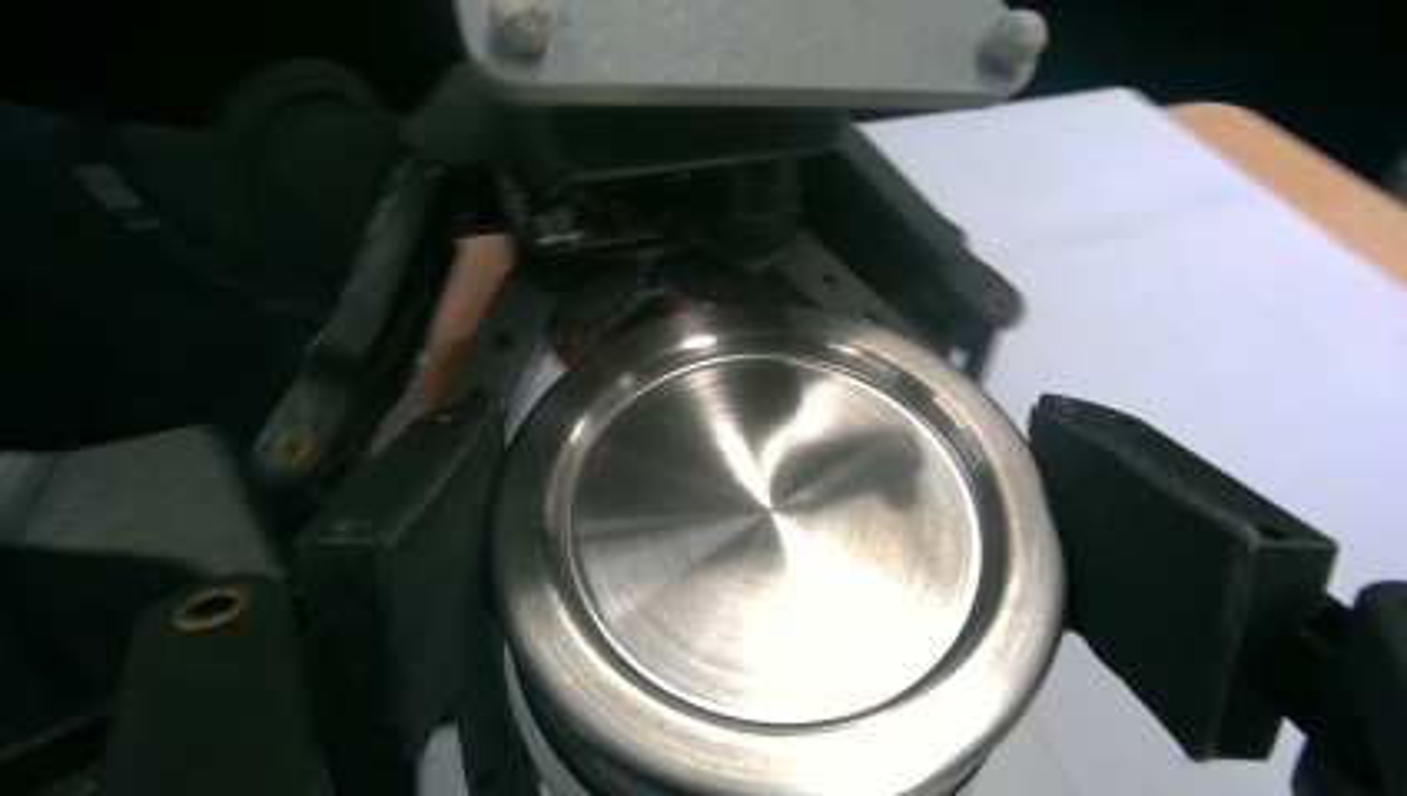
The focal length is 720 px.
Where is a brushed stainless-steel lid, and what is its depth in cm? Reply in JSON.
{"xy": [778, 588], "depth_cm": 7.6}
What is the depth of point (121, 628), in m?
0.293
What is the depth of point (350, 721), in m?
0.064
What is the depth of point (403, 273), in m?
0.109
